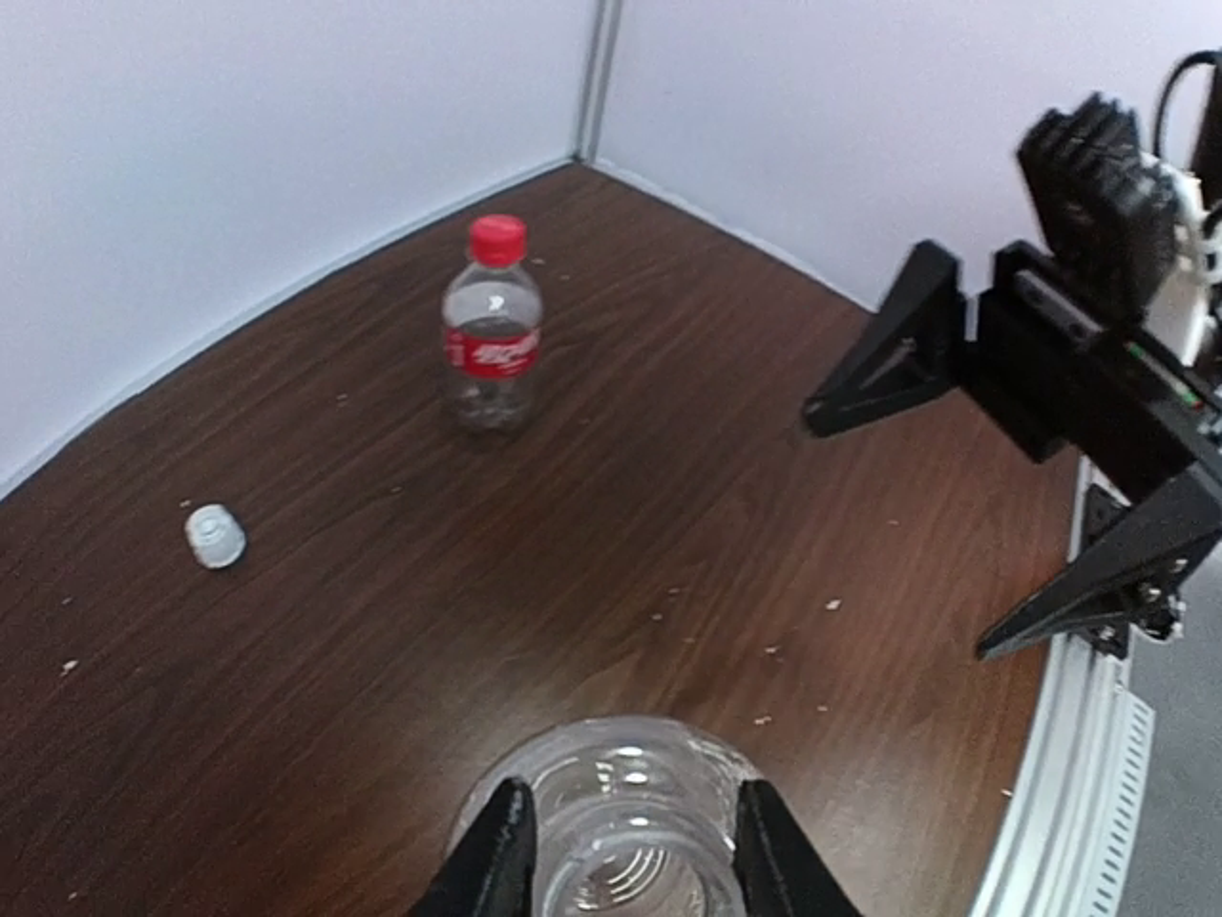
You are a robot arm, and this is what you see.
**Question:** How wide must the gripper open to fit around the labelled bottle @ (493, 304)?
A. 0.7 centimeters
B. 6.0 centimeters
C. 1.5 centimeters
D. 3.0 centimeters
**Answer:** B. 6.0 centimeters

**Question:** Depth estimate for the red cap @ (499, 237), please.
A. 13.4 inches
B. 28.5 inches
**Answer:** A. 13.4 inches

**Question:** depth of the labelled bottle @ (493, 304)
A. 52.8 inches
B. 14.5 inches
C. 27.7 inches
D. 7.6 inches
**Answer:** B. 14.5 inches

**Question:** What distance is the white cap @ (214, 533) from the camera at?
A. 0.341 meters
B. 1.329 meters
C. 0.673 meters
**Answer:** A. 0.341 meters

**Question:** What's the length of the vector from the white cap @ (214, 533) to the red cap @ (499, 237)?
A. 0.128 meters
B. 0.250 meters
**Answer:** B. 0.250 meters

